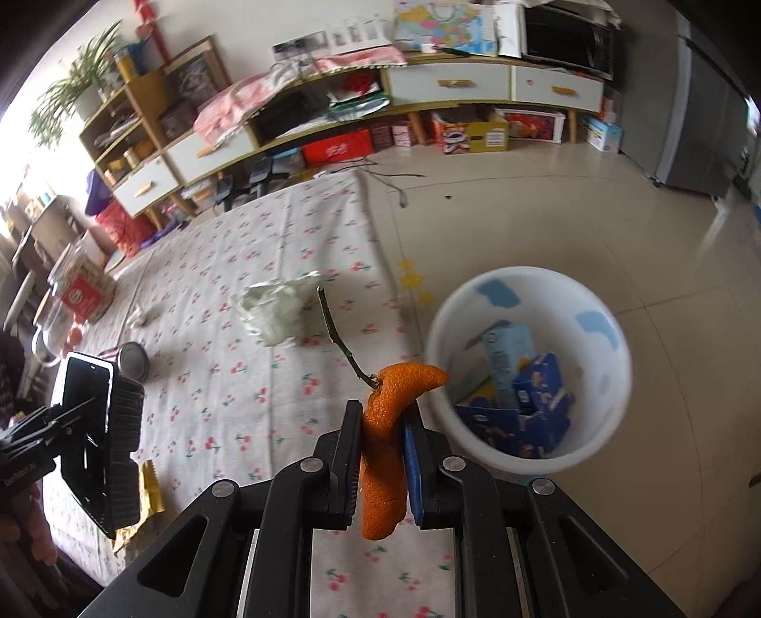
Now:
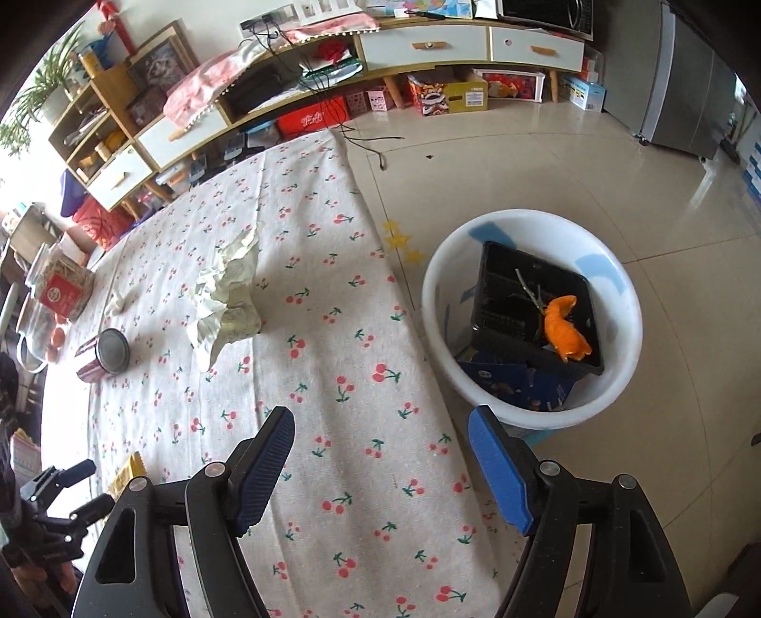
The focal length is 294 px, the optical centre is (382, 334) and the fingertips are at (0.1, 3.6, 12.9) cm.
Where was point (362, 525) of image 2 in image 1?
[355, 546]
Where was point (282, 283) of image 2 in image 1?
[300, 324]
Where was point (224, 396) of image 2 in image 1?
[240, 421]
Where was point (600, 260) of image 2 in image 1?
[597, 317]
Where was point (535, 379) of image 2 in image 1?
[527, 424]
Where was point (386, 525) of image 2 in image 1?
[377, 548]
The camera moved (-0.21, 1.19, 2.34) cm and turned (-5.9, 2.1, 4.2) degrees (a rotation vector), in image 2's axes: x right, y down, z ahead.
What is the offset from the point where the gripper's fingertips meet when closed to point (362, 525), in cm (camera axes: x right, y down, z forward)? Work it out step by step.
Match in image 1: (355, 546)
Lens distortion: too large to triangulate
Depth ≈ 14.8 cm
Right of the camera ≈ -1.2 cm
Down from the camera ≈ 11.4 cm
From the fingertips = (right, down, depth) - fingertips = (-1.2, 11.4, 14.8) - (0.1, 3.6, 12.9) = (-1.3, 7.8, 1.9) cm
If I closed now, would that point be between the fingertips? no
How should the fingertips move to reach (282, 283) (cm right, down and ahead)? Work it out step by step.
Match in image 1: (300, 324)
Lens distortion: too large to triangulate
Depth ≈ 22.9 cm
Right of the camera ≈ -8.2 cm
Down from the camera ≈ -4.2 cm
From the fingertips = (right, down, depth) - fingertips = (-8.2, -4.2, 22.9) - (0.1, 3.6, 12.9) = (-8.3, -7.8, 10.0) cm
If I closed now, would that point be between the fingertips? no
